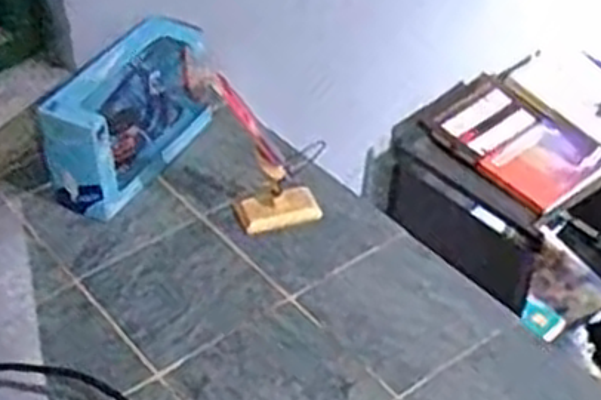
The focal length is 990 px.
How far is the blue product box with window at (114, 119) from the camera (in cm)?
108.0
